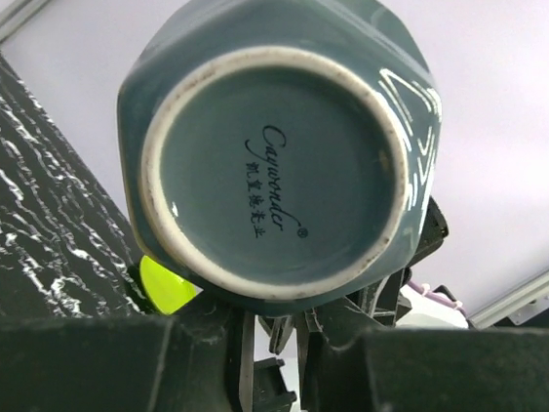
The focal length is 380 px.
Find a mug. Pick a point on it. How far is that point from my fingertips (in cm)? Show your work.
Where the fingertips would meet: at (278, 262), depth ≈ 14.9 cm
Mug: at (278, 108), depth ≈ 6.3 cm
Ahead = object depth - fingertip depth = 6.3 - 14.9 = -8.6 cm
Right of the fingertips ≈ 0.1 cm
Down from the fingertips ≈ -3.6 cm
Total distance = sqrt(ahead^2 + right^2 + down^2) = sqrt((-8.6)^2 + 0.1^2 + (-3.6)^2) = 9.3 cm
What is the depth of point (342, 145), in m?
0.07
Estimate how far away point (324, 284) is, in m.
0.07
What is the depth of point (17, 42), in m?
0.74
